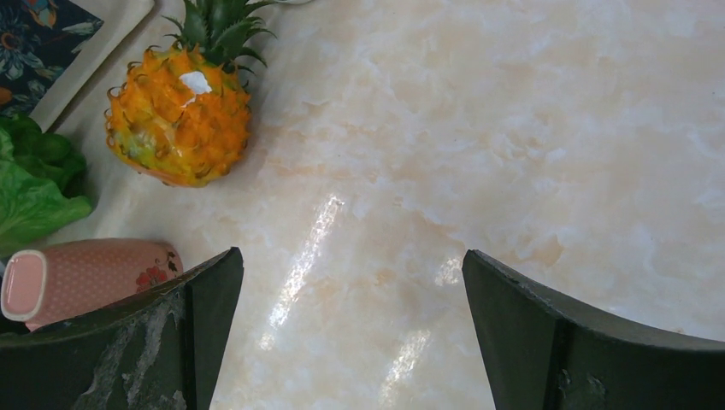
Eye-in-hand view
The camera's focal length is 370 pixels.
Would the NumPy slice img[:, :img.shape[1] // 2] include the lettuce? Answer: Yes.
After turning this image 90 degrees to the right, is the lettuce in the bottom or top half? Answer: Top.
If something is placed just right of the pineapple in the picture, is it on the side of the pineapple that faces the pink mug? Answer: No.
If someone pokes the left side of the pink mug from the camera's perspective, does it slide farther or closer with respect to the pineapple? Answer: Closer.
